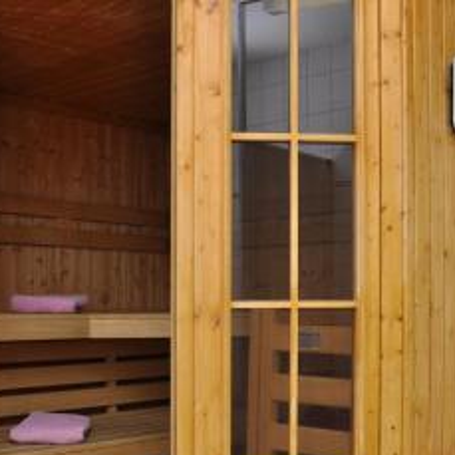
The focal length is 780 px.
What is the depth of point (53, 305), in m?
3.61
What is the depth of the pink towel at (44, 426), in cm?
317.0
